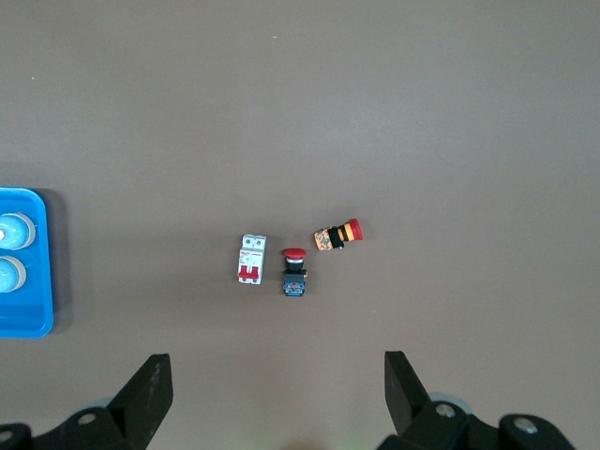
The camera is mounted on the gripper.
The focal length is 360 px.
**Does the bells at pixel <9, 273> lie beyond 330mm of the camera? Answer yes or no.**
yes

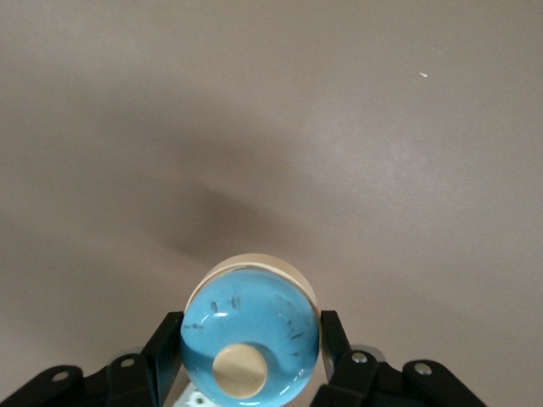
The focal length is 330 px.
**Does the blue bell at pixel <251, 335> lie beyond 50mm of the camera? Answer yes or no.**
yes

